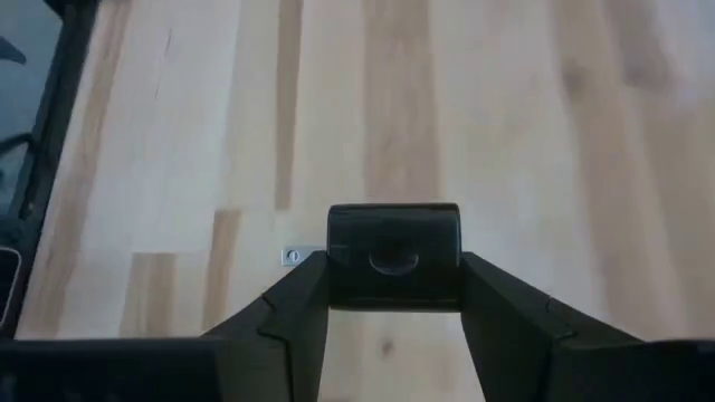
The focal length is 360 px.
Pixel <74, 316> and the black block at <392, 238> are 193 mm apart.
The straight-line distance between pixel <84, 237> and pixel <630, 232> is 317 mm.
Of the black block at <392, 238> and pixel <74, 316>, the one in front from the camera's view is the black block at <392, 238>.
